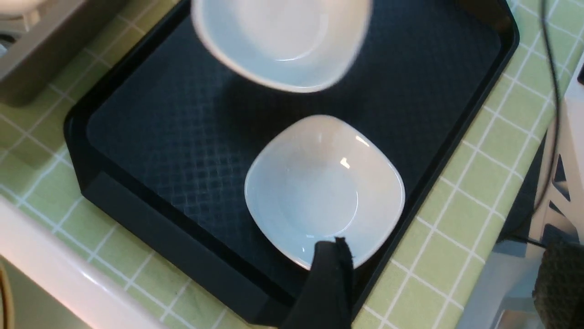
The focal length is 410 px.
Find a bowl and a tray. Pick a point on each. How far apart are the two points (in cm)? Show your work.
Bowl: at (325, 191), depth ≈ 37.4 cm
Tray: at (173, 124), depth ≈ 38.7 cm
Gap in the image plane ≈ 15.5 cm
Depth gap = 38.7 - 37.4 = 1.3 cm
Total distance = sqrt(gap in the image plane^2 + depth gap^2) = sqrt(15.5^2 + 1.3^2) = 15.6 cm
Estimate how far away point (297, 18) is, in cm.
34.5
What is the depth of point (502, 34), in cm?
45.0
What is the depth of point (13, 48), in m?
0.300
